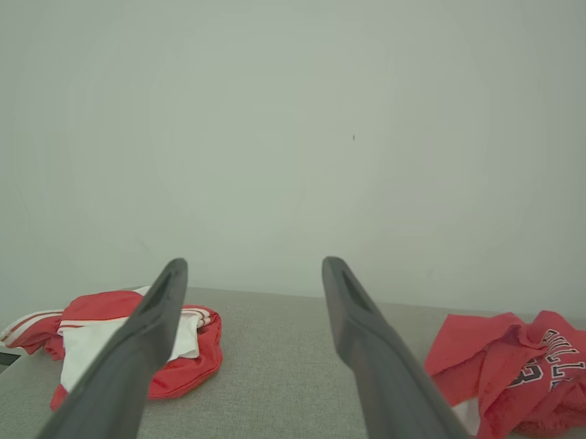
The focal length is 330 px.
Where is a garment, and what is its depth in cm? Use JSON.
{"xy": [538, 378], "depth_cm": 24.9}
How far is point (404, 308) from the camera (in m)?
0.49
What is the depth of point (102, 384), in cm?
6.5
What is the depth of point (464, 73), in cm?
53.5
